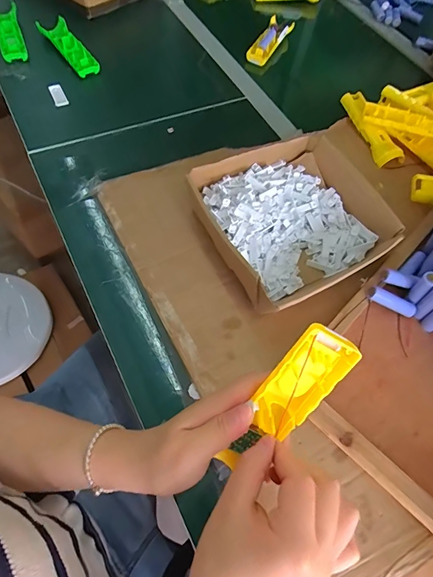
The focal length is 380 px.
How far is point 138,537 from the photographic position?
46.4 cm

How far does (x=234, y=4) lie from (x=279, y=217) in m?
0.825

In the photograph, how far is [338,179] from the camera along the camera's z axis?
1.850 feet

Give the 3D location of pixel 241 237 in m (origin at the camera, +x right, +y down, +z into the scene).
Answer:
(0.032, -0.065, 0.493)

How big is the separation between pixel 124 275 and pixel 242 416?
0.285m

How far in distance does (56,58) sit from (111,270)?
1.589 ft

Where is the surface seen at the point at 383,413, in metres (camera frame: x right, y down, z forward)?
(0.187, 0.140, 0.430)

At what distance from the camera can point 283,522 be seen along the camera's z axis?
0.231 m

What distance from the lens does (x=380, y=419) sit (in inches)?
16.76

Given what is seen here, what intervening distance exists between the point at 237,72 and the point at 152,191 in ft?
1.129

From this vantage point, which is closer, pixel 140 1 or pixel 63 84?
pixel 63 84

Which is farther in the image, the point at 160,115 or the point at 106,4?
the point at 106,4

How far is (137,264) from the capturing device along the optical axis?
51.1 cm

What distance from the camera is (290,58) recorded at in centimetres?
116.4

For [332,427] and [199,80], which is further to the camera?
[199,80]

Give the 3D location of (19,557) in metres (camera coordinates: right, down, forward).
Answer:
(-0.120, 0.164, 0.232)

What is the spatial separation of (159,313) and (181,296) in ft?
0.122

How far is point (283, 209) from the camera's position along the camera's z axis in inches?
20.87

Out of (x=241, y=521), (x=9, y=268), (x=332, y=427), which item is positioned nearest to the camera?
(x=241, y=521)

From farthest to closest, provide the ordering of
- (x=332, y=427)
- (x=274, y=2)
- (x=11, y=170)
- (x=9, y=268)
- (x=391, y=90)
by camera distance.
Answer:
(x=9, y=268) > (x=11, y=170) > (x=274, y=2) > (x=391, y=90) > (x=332, y=427)

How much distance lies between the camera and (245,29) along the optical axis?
1.085 metres

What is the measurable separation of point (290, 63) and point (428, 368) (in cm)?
106.1

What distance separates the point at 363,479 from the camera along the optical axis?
39.4cm
